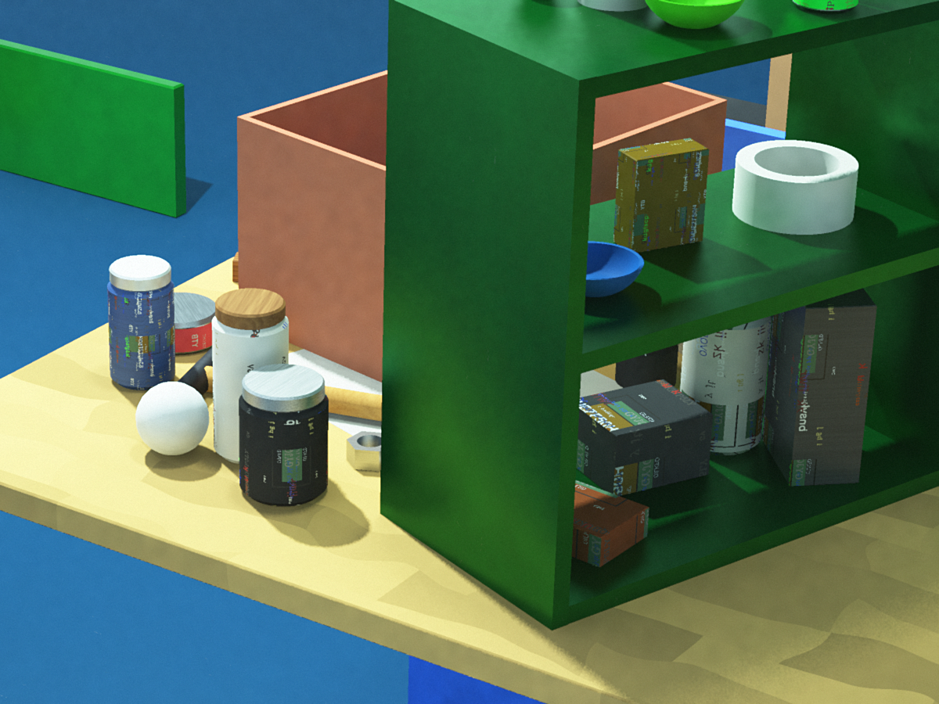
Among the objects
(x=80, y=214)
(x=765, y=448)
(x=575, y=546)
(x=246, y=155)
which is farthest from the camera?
(x=80, y=214)

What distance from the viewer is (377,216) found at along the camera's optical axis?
246.1 cm

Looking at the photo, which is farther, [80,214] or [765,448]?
[80,214]

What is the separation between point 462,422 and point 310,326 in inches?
18.25

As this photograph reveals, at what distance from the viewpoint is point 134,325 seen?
2.461m

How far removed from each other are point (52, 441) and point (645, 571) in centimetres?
58.3

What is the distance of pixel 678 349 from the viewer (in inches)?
102.85

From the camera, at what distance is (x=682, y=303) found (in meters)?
2.114

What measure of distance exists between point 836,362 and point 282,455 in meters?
0.490

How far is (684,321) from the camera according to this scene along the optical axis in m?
2.081

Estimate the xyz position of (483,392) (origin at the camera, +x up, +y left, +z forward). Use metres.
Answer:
(-0.033, -0.011, 2.110)

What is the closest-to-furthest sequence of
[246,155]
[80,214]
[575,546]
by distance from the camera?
1. [575,546]
2. [246,155]
3. [80,214]

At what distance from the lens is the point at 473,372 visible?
83.25 inches

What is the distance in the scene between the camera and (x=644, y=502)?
2281 mm

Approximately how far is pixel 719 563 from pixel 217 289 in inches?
29.11

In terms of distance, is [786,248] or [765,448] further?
[765,448]

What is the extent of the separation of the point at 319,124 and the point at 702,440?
1.887 feet

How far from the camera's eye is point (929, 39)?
7.396 ft

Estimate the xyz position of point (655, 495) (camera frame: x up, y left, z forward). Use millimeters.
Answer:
(-127, -164, 2294)

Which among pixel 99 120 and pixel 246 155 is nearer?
pixel 246 155

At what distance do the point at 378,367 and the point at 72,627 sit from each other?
144.2cm

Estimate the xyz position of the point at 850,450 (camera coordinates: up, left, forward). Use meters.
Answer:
(-0.087, -0.338, 2.311)

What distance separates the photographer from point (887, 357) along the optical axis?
2.389 m
